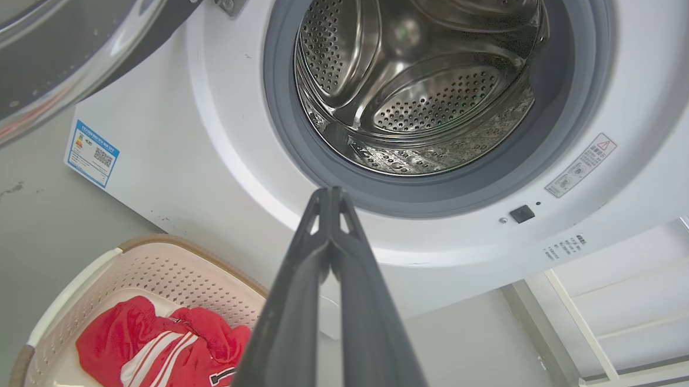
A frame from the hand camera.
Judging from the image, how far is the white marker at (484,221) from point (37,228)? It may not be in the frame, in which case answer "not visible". not visible
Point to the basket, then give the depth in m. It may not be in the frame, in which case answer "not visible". (162,269), 0.417 metres
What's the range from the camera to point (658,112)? 0.267 metres.
